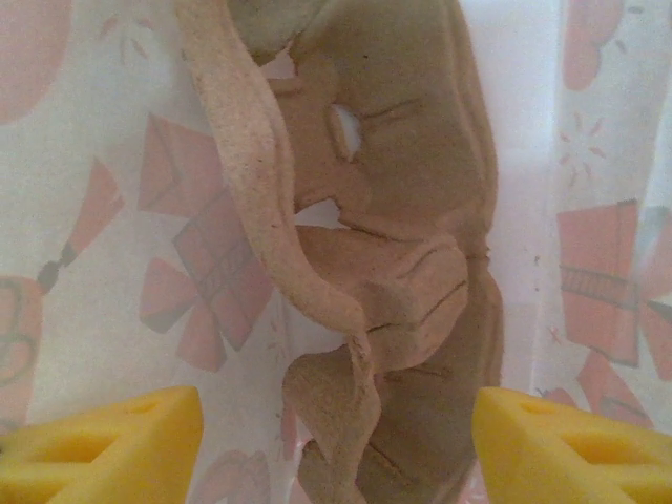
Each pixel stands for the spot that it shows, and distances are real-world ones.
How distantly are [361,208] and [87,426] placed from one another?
0.390 ft

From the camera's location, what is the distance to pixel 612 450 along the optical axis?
69 millimetres

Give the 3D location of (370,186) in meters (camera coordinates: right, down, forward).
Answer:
(0.016, -0.027, 0.166)

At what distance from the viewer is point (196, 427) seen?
0.092m

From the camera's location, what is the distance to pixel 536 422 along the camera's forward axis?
72 millimetres

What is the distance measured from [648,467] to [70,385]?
3.91 inches

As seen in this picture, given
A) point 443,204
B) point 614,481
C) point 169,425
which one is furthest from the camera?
point 443,204

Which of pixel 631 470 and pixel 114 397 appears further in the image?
pixel 114 397

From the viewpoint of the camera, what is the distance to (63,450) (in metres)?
0.069

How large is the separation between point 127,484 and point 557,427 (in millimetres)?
71

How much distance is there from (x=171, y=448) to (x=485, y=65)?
177 mm

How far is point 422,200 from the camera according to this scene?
160 mm

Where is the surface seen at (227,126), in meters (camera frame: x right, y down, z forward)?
(-0.020, -0.024, 0.078)

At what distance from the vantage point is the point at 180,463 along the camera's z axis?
0.272ft

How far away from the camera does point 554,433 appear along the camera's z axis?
6.8 cm

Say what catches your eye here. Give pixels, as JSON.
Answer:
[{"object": "pulp carrier", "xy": [421, 211]}]

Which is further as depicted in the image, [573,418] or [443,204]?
[443,204]

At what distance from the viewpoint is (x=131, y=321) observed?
3.64 inches
